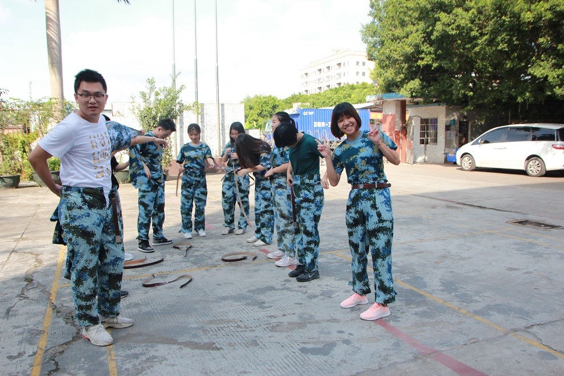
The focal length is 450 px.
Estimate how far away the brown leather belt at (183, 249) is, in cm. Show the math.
Endpoints: (172, 245), (186, 256)
True span ~ 24.3 cm
Span in the image = sqrt((186 - 172)**2 + (256 - 245)**2) = 18 px
Distance from the camera = focal length * true span / span in the image = 450 * 24.3 / 18 = 607.5 cm
